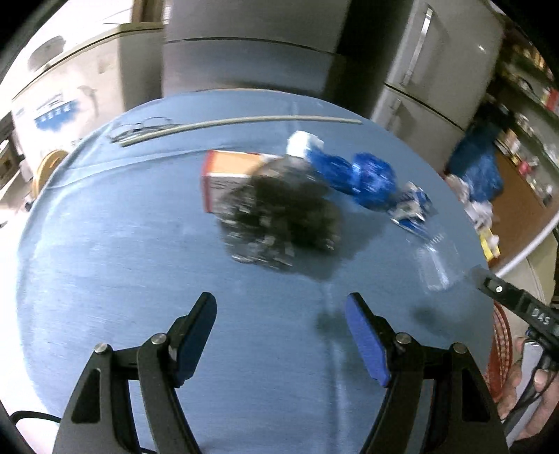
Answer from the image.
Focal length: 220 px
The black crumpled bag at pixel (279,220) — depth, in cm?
about 17.9 cm
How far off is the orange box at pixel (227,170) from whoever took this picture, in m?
about 0.200 m
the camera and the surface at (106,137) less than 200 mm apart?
no
